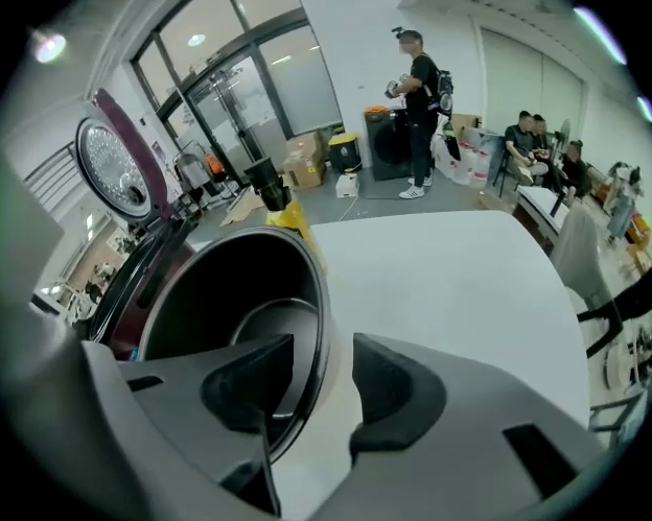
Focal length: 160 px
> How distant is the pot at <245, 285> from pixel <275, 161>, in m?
roughly 3.29 m
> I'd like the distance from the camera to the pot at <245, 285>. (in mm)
It's about 232 mm away.
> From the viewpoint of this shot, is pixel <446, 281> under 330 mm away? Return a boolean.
true
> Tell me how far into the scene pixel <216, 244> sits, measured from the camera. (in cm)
18 cm.
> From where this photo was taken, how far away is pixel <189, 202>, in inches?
115 in.
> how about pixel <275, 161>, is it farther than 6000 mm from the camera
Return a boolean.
false
